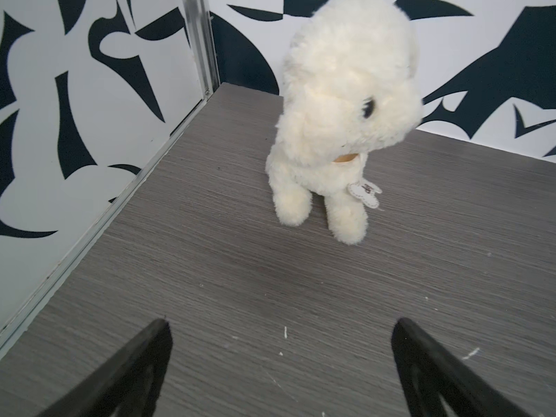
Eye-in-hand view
[INFO] measured depth of the surface at (533, 109) (millimeters): 385
[INFO] the surface at (212, 22)-the surface at (101, 261) closer to camera: surface at (101, 261)
[INFO] the surface at (334, 315) depth estimate (millimeters): 252
[INFO] distance between the surface at (170, 343) and the surface at (189, 261) (millimeters): 185
[INFO] lens-to-surface at (46, 156) distance (millimeters): 268
